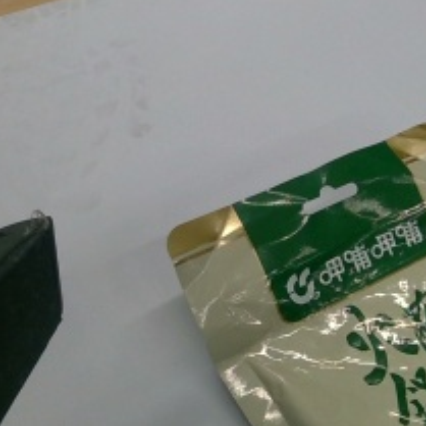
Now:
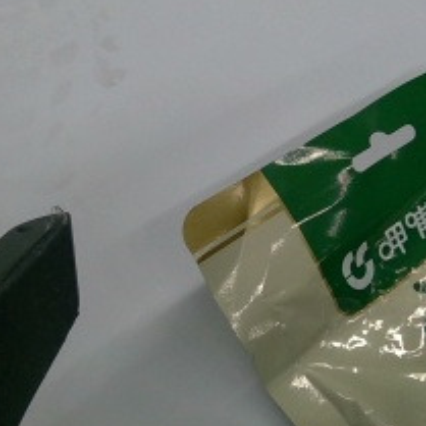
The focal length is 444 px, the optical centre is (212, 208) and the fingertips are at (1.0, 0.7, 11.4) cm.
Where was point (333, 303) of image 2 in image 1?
[276, 311]
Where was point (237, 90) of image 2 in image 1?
[235, 147]
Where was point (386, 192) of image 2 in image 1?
[330, 232]
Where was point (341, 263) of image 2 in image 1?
[286, 282]
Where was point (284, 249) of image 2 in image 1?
[242, 265]
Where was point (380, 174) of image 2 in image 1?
[325, 218]
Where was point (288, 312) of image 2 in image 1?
[240, 313]
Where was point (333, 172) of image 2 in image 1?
[287, 212]
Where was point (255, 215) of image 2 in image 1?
[223, 236]
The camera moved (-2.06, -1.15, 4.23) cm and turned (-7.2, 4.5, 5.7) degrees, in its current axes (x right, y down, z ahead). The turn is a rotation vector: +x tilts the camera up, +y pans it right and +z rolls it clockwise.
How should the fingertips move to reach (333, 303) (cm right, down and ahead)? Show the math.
Match in image 1: (276, 311)
Lens distortion: small
Without the rotation = (276, 311) rotated by (7.2, -4.5, -5.7) degrees = (247, 248)
Shift in x = 247 - 333 = -86 px
Pixels from centre = 247 - 212 = 35 px
Depth = (focal length · move right - pixels from centre · move ahead) / shift = (444 · (-2.06) - 35 · 4.23) / (-86) = (-914.64 - 148.05) / (-86) = -1062.69 / (-86) = 12.4 cm
Right of the camera = (x - centre x) · depth / focal length = (333 - 212) · 12.4 / 444 = 3.4 cm
Down from the camera = (y - centre y) · depth / focal length = (303 - 208) · 12.4 / 444 = 2.7 cm
From the fingertips = (right, down, depth) - fingertips = (3.4, 2.7, 12.4) - (1.0, 0.7, 11.4) = (2.4, 2.0, 1.0) cm
Is that point where the fingertips would close? no
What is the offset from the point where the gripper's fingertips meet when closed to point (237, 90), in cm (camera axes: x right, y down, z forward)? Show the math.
Match in image 1: (235, 147)
Lens distortion: small
Without the rotation = (235, 147) rotated by (7.2, -4.5, -5.7) degrees = (191, 89)
Shift in x = 191 - 237 = -46 px
Pixels from centre = 191 - 212 = -21 px
Depth = (focal length · move right - pixels from centre · move ahead) / shift = (444 · (-2.06) - (-21) · 4.23) / (-46) = (-914.64 - (-88.83)) / (-46) = -825.81 / (-46) = 18.0 cm
Right of the camera = (x - centre x) · depth / focal length = (237 - 212) · 18.0 / 444 = 1.0 cm
Down from the camera = (y - centre y) · depth / focal length = (90 - 208) · 18.0 / 444 = -4.8 cm
From the fingertips = (right, down, depth) - fingertips = (1.0, -4.8, 18.0) - (1.0, 0.7, 11.4) = (0.0, -5.5, 6.6) cm
Is that point where the fingertips would close? no
